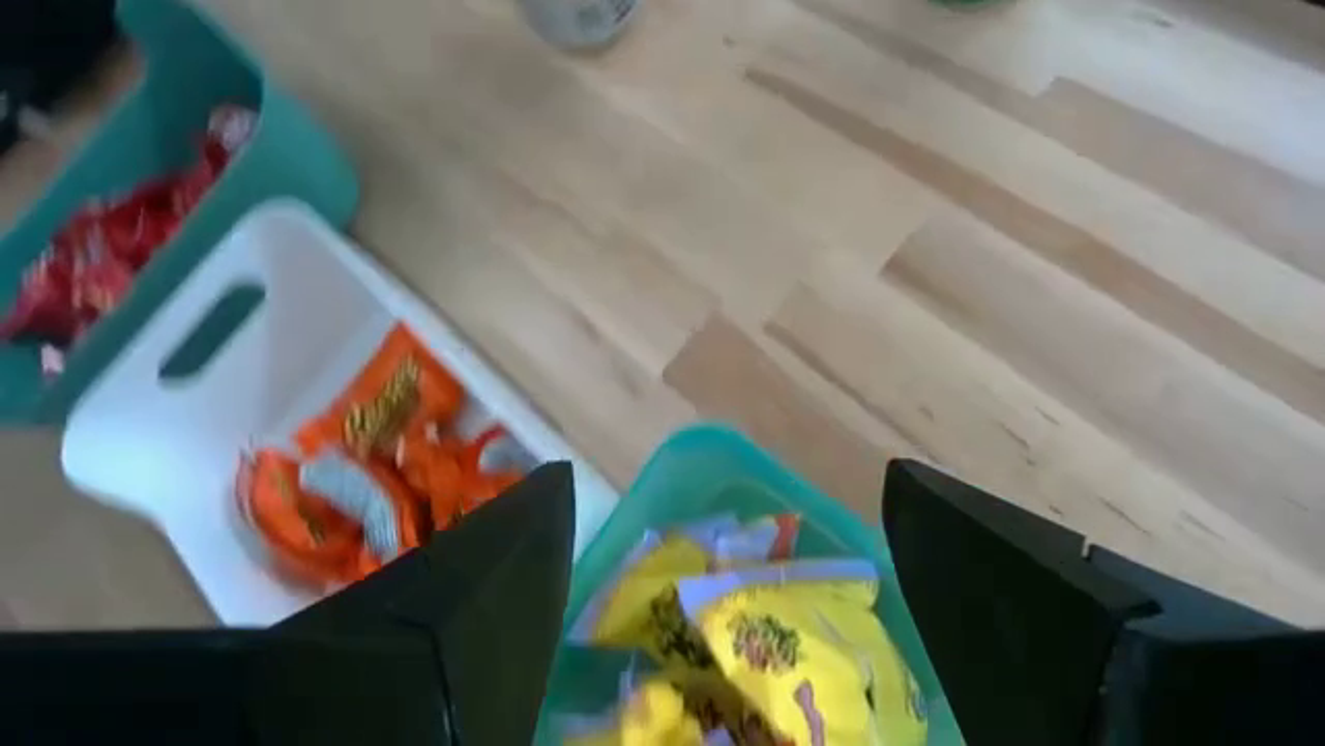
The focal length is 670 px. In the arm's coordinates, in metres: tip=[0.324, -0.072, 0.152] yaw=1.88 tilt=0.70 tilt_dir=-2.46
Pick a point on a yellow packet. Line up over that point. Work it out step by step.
Yellow packet: pixel (783, 620)
Going straight down, the gripper lands at: (824, 536)
Error right in the image ≈ -0.010 m
Error up in the image ≈ -0.027 m
Image right, in the arm's axes = (cos(yaw), sin(yaw)) = (cos(1.88), sin(1.88)) = (-0.304, 0.953)
Image up, in the arm's axes = (-sin(yaw), cos(yaw)) = (-0.953, -0.304)
Move = error right × image right + error up × image up = -0.010 × (-0.304, 0.953) + (-0.027) × (-0.953, -0.304) = (0.029, -0.001) m
Goal = tip + move = (0.324, -0.072) + (0.029, -0.001) = (0.353, -0.073) m
Length of the move = √(0.029² + (-0.001)²) = 0.029 m
Lined up to begin with (within 0.02 m)? 0.029 ≥ 0.02, so no
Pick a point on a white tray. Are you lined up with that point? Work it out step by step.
White tray: pixel (158, 434)
Going straight down, the gripper lands at: (824, 536)
Error right in the image ≈ -0.272 m
Error up in the image ≈ 0.042 m
Image right, in the arm's axes = (cos(yaw), sin(yaw)) = (cos(1.88), sin(1.88)) = (-0.304, 0.953)
Image up, in the arm's axes = (-sin(yaw), cos(yaw)) = (-0.953, -0.304)
Move = error right × image right + error up × image up = -0.272 × (-0.304, 0.953) + 0.042 × (-0.953, -0.304) = (0.043, -0.272) m
Goal = tip + move = (0.324, -0.072) + (0.043, -0.272) = (0.367, -0.344) m
Length of the move = √(0.043² + (-0.272)²) = 0.275 m
Lined up (within 0.02 m)? 0.275 ≥ 0.02, so no
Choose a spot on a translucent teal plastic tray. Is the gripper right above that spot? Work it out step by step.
Translucent teal plastic tray: pixel (199, 75)
Going straight down, the gripper lands at: (824, 536)
Error right in the image ≈ -0.314 m
Error up in the image ≈ 0.242 m
Image right, in the arm's axes = (cos(yaw), sin(yaw)) = (cos(1.88), sin(1.88)) = (-0.304, 0.953)
Image up, in the arm's axes = (-sin(yaw), cos(yaw)) = (-0.953, -0.304)
Move = error right × image right + error up × image up = -0.314 × (-0.304, 0.953) + 0.242 × (-0.953, -0.304) = (-0.135, -0.373) m
Goal = tip + move = (0.324, -0.072) + (-0.135, -0.373) = (0.189, -0.445) m
Length of the move = √((-0.135)² + (-0.373)²) = 0.397 m
Lined up (within 0.02 m)? 0.397 ≥ 0.02, so no
